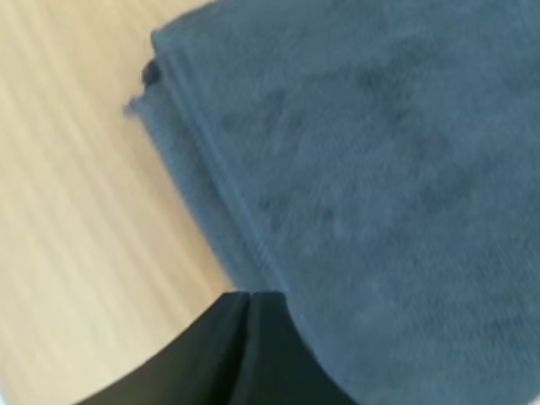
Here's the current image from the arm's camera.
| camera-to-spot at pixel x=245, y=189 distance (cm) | 21 |
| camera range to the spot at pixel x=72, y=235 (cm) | 21 |
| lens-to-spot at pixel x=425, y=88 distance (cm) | 22 |
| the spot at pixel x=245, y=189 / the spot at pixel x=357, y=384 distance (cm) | 8 |
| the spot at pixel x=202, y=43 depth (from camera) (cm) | 21 |
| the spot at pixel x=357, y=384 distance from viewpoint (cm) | 20 |
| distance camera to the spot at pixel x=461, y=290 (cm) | 21 |
